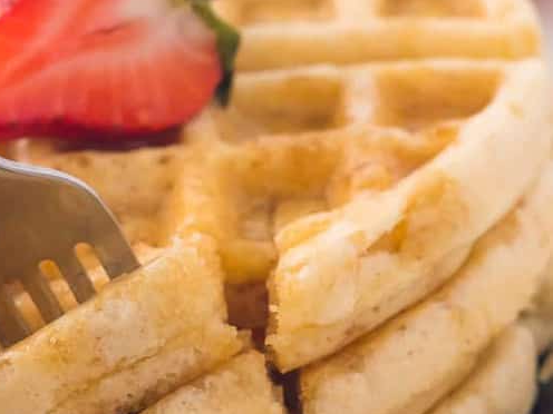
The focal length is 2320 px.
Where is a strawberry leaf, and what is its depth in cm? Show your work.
Pixel: (223, 47)
Endpoints: (205, 1), (225, 105)
Size in pixels = √((225 - 205)² + (105 - 1)²) = 106 px
Actual size ≈ 2.2 cm
Distance = focal length × actual size / size in pixels = 2320 × 2.2 / 106 = 48.2 cm
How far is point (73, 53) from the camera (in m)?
0.468
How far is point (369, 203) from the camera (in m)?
0.453
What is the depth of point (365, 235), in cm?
44.3
